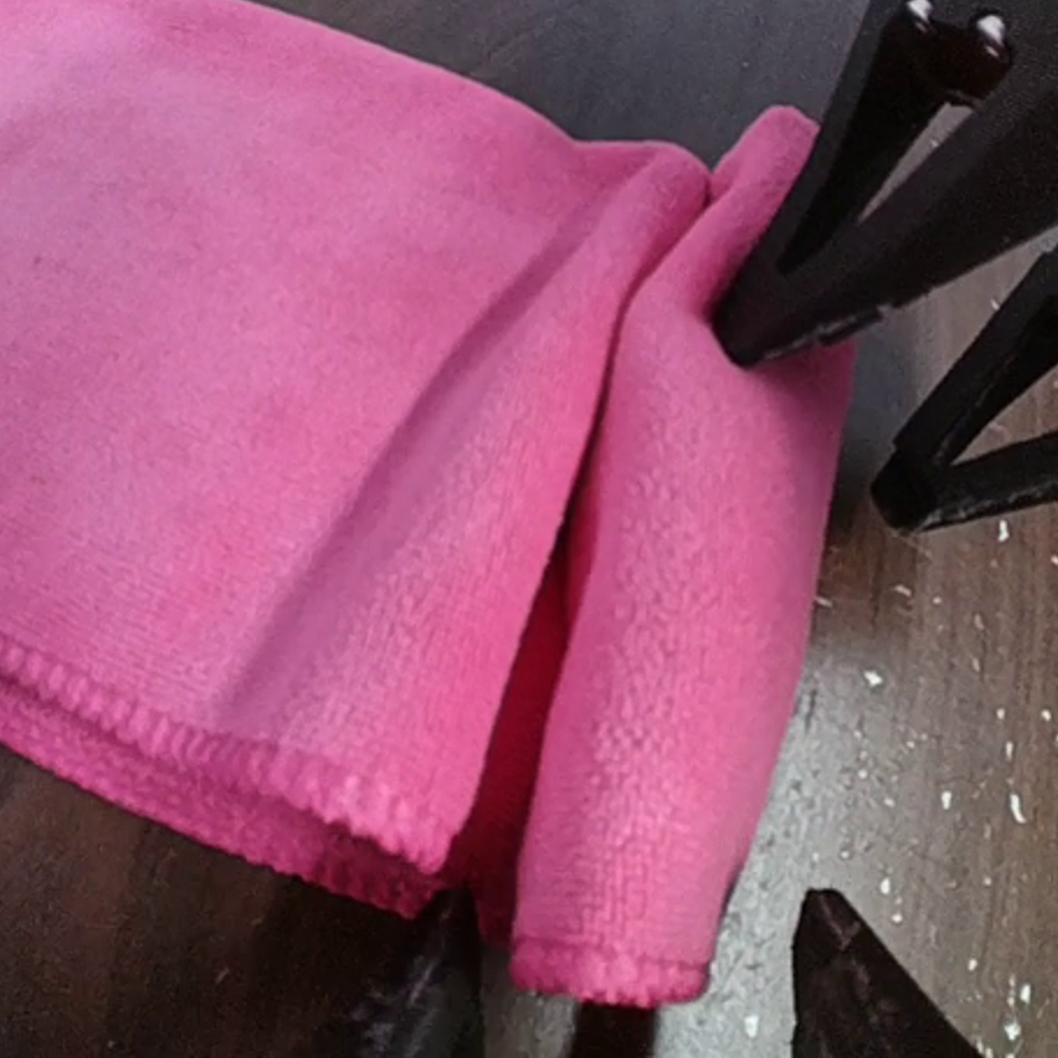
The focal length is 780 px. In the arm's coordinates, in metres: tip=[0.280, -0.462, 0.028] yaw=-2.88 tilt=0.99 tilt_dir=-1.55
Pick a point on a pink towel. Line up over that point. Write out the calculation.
Pink towel: at (326, 477)
Going straight down, the gripper lands at: (637, 929)
Gap right in the picture ≈ -0.049 m
Gap up in the picture ≈ 0.059 m
Picture right, in the arm's axes = (cos(yaw), sin(yaw)) = (cos(-2.88), sin(-2.88)) = (-0.966, -0.259)
Picture up, in the arm's axes = (-sin(yaw), cos(yaw)) = (0.259, -0.966)
Move = gap right × picture right + gap up × picture up = -0.049 × (-0.966, -0.259) + 0.059 × (0.259, -0.966) = (0.063, -0.044) m
Goal = tip + move = (0.280, -0.462) + (0.063, -0.044) = (0.343, -0.506) m
Length of the move = √(0.063² + (-0.044)²) = 0.077 m
Lined up before moving (within 0.02 m)? 0.077 ≥ 0.02, so no
